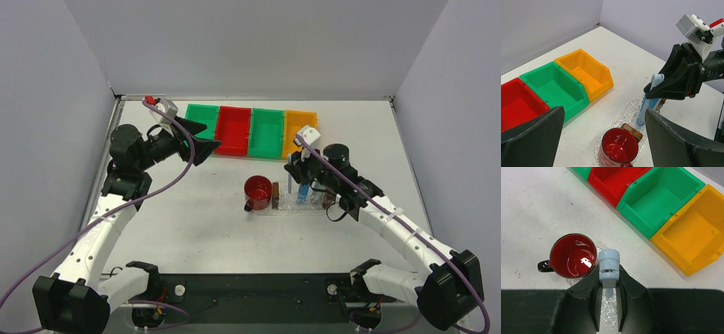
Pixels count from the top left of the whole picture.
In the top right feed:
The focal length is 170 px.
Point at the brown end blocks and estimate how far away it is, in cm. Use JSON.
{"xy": [631, 130], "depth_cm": 43.3}
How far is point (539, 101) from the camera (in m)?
0.437
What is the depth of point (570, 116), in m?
0.486
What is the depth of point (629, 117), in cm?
55.9
